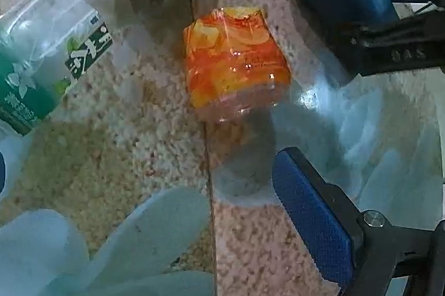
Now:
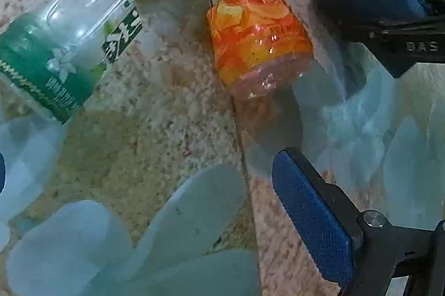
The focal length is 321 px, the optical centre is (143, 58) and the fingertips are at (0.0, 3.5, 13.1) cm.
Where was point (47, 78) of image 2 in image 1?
[6, 93]
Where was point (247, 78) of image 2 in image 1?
[218, 103]
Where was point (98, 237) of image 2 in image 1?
[56, 245]
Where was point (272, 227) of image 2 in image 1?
[233, 252]
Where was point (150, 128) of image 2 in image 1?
[115, 143]
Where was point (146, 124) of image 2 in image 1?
[111, 139]
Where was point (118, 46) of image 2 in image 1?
[84, 61]
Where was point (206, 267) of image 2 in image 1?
[163, 285]
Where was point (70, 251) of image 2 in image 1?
[28, 256]
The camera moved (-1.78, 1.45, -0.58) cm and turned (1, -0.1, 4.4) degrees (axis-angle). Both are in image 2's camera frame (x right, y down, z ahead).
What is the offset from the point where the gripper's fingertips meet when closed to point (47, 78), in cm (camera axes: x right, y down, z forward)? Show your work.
Match in image 1: (6, 93)
Lens distortion: too large to triangulate
Depth by eye ≈ 15.3 cm
Right of the camera = (x - centre x) · depth / focal length = (47 - 143) · 15.3 / 321 = -4.6 cm
Down from the camera = (y - centre y) · depth / focal length = (78 - 58) · 15.3 / 321 = 1.0 cm
Offset = (right, down, depth) - fingertips = (-4.6, 1.0, 15.3) - (0.0, 3.5, 13.1) = (-4.6, -2.5, 2.2) cm
Between the fingers? no
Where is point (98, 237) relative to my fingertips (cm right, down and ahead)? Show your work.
Match in image 1: (56, 245)
Lens distortion: too large to triangulate
Depth by eye ≈ 18.2 cm
Right of the camera ≈ -2.9 cm
Down from the camera ≈ 11.6 cm
Offset = (right, down, depth) - fingertips = (-2.9, 11.6, 18.2) - (0.0, 3.5, 13.1) = (-2.9, 8.1, 5.1) cm
Between the fingers? no
